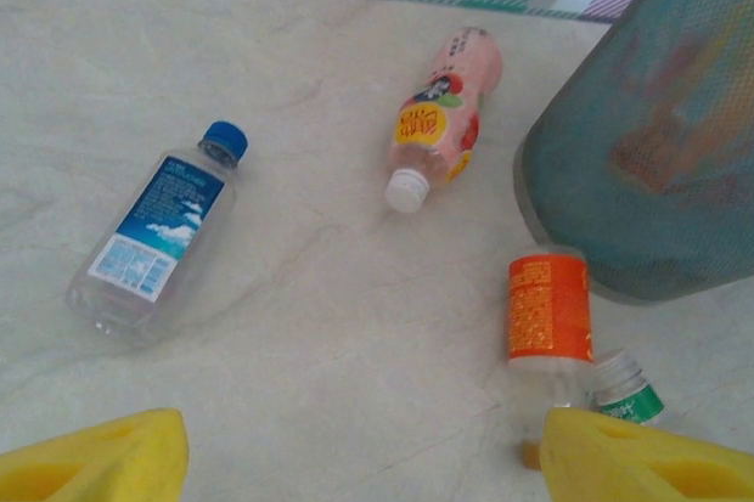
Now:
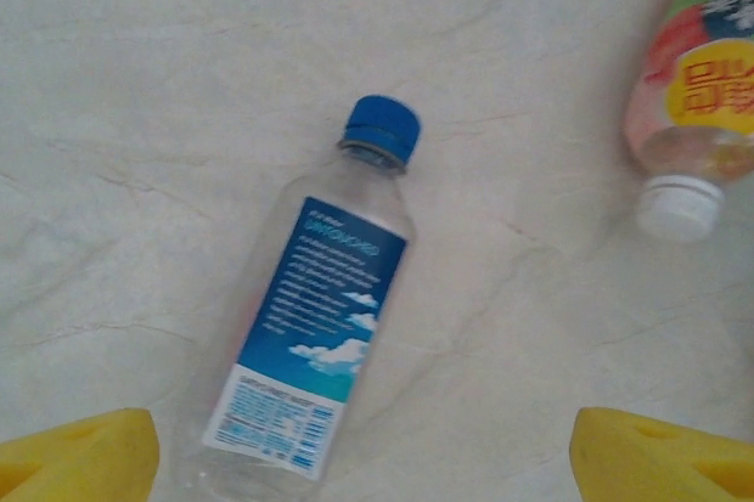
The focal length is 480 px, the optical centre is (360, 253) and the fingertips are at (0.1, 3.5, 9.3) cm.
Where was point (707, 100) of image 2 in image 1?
[409, 129]
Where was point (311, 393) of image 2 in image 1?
[156, 250]
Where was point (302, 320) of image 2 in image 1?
[156, 212]
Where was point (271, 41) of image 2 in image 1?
[170, 105]
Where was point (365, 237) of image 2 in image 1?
[198, 176]
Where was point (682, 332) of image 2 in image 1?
[439, 283]
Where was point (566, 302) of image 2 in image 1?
[353, 257]
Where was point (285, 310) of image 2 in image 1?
[147, 207]
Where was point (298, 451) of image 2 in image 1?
[144, 282]
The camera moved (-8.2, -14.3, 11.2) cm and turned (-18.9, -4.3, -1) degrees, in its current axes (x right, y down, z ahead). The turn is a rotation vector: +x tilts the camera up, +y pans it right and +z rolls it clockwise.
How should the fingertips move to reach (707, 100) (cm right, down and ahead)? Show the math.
Match in image 1: (409, 129)
Lens distortion: small
Corrected for the turn = (409, 129) rotated by (18.9, 4.3, 1) degrees = (461, -65)
Disparity in x = 461 - 707 = -246 px
Pixels from centre = 461 - 360 = 101 px
Depth = (focal length · move right - pixels from centre · move ahead) / disparity = (480 · (-8.2) - 101 · 11.2) / (-246) = (-3936 - 1131.2) / (-246) = -5067.2 / (-246) = 20.6 cm
Right of the camera ≈ 15.1 cm
Down from the camera ≈ -6.7 cm
Offset = (right, down, depth) - fingertips = (15.1, -6.7, 20.6) - (0.1, 3.5, 9.3) = (15.0, -10.2, 11.3) cm
If I closed now, would that point be between the fingertips? no
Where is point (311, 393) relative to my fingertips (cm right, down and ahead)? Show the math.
Match in image 1: (156, 250)
Lens distortion: small
Corrected for the turn = (156, 250) rotated by (18.9, 4.3, 1) degrees = (188, 84)
Disparity in y = 84 - 393 = -309 px
Pixels from centre = 84 - 253 = -169 px
Depth = (focal length · move down - pixels from centre · move ahead) / disparity = (480 · (-14.3) - (-169) · 11.2) / (-309) = (-6864 - (-1892.8)) / (-309) = -4971.2 / (-309) = 16.1 cm
Right of the camera = (x - centre x) · depth / focal length = (311 - 360) · 16.1 / 480 = -1.6 cm
Down from the camera = (y - centre y) · depth / focal length = (393 - 253) · 16.1 / 480 = 4.7 cm
Offset = (right, down, depth) - fingertips = (-1.6, 4.7, 16.1) - (0.1, 3.5, 9.3) = (-1.7, 1.2, 6.8) cm
If I closed now, would that point be between the fingertips? no
